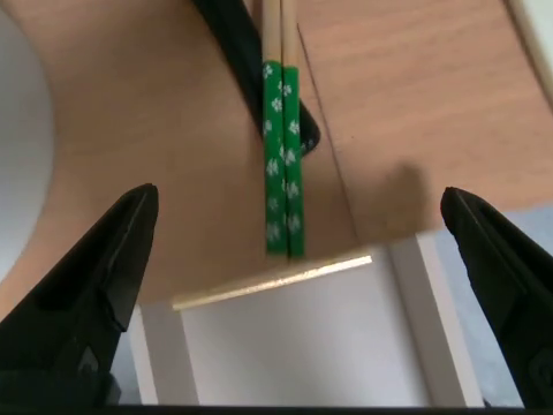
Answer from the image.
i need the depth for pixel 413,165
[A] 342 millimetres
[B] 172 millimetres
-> [B]
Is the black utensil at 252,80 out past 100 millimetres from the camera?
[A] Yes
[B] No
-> [A]
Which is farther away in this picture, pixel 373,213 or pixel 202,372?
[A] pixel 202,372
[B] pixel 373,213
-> [A]
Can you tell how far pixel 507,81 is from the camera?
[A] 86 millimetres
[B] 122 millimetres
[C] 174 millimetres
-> [C]
